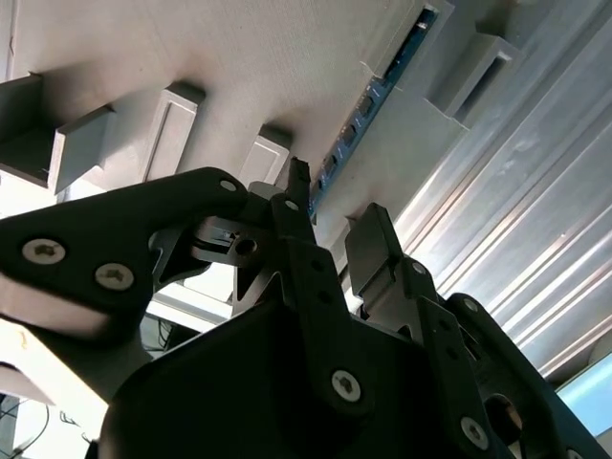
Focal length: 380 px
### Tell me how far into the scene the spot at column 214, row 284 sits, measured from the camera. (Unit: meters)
About 0.256 m from the camera.

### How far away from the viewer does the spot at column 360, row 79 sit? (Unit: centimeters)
Maybe 17.8 cm.

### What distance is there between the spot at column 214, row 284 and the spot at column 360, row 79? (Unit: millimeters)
roughly 160 mm

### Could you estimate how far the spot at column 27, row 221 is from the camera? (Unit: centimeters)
Roughly 7.1 cm.

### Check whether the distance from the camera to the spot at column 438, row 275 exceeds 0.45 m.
Nope

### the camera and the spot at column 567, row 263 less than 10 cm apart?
Nope

